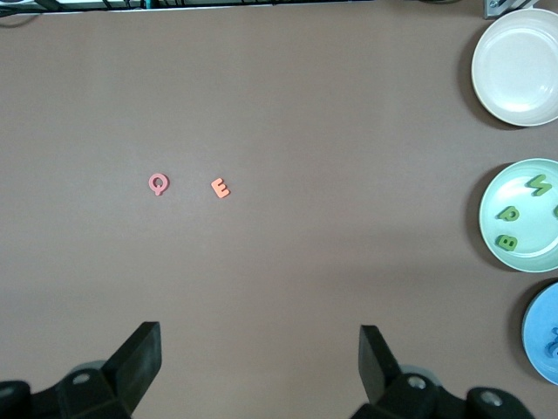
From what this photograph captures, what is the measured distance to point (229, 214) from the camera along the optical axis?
60.3cm

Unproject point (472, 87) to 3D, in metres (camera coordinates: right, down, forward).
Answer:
(0.343, -0.225, 0.601)

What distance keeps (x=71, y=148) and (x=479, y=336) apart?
31.92 inches

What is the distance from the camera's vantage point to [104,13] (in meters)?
0.593

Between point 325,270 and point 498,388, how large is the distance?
38.5 centimetres

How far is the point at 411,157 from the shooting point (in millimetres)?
603

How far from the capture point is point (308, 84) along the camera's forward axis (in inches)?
23.55

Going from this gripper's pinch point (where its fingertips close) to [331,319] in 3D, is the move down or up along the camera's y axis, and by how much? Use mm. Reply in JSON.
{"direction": "down", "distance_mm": 128}

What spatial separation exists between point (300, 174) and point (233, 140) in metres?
0.133

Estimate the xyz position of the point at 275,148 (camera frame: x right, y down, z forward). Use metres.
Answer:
(-0.010, -0.114, 0.601)

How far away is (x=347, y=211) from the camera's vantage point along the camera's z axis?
60.4 cm

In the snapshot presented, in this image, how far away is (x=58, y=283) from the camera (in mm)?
604

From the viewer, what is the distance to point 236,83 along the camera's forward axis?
23.52 inches

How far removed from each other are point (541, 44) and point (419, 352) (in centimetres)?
58.6

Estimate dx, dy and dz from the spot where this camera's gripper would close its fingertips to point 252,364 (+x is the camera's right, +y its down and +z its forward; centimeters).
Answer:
(-4.3, 21.1, 44.5)

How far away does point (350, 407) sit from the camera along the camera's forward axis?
0.612 meters

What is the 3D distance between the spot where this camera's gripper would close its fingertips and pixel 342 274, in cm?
46.1

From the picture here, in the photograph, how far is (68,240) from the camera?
0.602 m

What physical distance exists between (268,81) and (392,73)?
0.725 feet

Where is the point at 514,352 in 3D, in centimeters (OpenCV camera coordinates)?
(42.6, 25.3, 61.2)

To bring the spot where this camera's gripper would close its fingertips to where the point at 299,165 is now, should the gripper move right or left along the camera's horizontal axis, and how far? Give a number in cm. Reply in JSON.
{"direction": "right", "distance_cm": 4.2}

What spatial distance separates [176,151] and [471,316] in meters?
0.609
